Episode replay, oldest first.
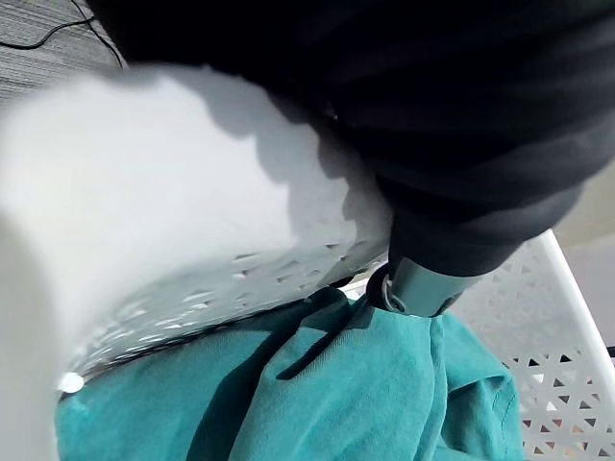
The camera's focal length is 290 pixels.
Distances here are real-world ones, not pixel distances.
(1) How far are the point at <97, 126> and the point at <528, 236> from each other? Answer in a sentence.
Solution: The point at <97, 126> and the point at <528, 236> are 8.0 centimeters apart.
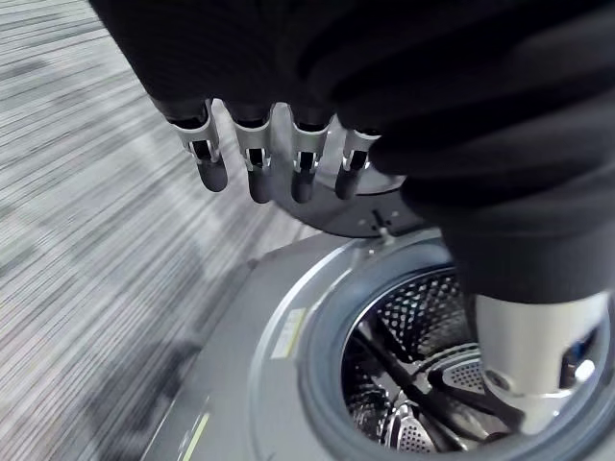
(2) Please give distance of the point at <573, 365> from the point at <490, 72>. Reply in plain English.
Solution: Straight-line distance, the point at <573, 365> to the point at <490, 72>: 9.5 centimeters.
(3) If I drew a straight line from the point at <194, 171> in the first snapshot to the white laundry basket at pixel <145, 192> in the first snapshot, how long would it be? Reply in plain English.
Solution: Straight-line distance, the point at <194, 171> in the first snapshot to the white laundry basket at pixel <145, 192> in the first snapshot: 0.8 centimeters.
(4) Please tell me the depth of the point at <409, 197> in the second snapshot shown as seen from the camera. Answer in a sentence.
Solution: The camera depth at the point at <409, 197> in the second snapshot shown is 6.7 centimeters.
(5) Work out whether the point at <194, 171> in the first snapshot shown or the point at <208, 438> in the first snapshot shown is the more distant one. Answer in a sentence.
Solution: Looking at the point at <194, 171> in the first snapshot shown and the point at <208, 438> in the first snapshot shown, the one further back is the point at <208, 438> in the first snapshot shown.
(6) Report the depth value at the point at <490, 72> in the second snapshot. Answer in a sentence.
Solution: The distance from the camera to the point at <490, 72> in the second snapshot comes out to 4.2 centimeters.
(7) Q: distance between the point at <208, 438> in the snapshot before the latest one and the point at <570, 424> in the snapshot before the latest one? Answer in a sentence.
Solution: The segment joining the point at <208, 438> in the snapshot before the latest one and the point at <570, 424> in the snapshot before the latest one has a length of 21.3 centimeters.
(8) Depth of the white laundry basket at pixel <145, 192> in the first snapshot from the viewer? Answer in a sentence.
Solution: The white laundry basket at pixel <145, 192> in the first snapshot is at a depth of 4.6 centimeters.
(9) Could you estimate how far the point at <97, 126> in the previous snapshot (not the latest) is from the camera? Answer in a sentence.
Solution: The z-distance from the camera to the point at <97, 126> in the previous snapshot (not the latest) is 4.3 centimeters.
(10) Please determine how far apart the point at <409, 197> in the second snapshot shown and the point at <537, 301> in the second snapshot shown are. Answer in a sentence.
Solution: In the real scene, the point at <409, 197> in the second snapshot shown and the point at <537, 301> in the second snapshot shown are separated by 3.9 centimeters, point to point.
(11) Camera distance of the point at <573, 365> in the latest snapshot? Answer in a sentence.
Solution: The z-distance from the camera to the point at <573, 365> in the latest snapshot is 8.8 centimeters.
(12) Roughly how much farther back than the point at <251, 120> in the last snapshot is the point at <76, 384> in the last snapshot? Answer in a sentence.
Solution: Behind the point at <251, 120> in the last snapshot, at a greater camera distance, sits the point at <76, 384> in the last snapshot, by 28.0 centimeters.
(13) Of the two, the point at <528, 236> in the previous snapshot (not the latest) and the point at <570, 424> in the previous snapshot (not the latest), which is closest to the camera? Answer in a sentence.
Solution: Of the point at <528, 236> in the previous snapshot (not the latest) and the point at <570, 424> in the previous snapshot (not the latest), nearest the camera position is the point at <528, 236> in the previous snapshot (not the latest).
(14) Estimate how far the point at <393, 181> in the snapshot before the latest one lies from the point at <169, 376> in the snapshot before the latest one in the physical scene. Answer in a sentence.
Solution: The direct distance between the point at <169, 376> in the snapshot before the latest one and the point at <393, 181> in the snapshot before the latest one works out to 9.8 centimeters.
